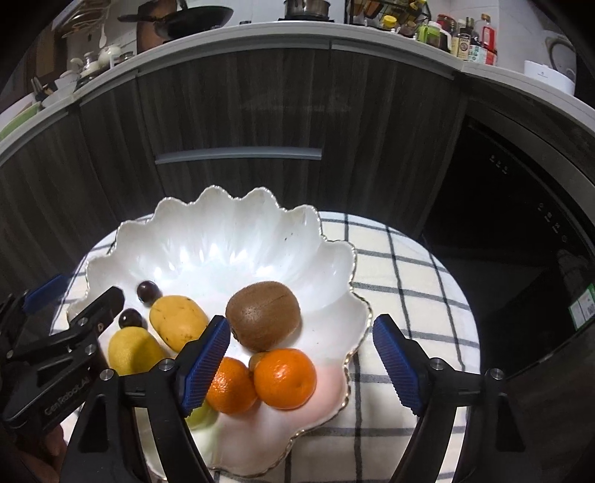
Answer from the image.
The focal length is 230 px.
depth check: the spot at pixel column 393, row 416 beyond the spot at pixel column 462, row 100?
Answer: No
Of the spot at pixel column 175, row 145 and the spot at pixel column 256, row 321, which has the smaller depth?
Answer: The spot at pixel column 256, row 321 is closest.
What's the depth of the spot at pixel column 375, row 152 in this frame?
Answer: Close to 24.3 inches.
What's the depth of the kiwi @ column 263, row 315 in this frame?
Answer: About 6.6 inches.
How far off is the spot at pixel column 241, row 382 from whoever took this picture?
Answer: I'd say 5.4 inches.
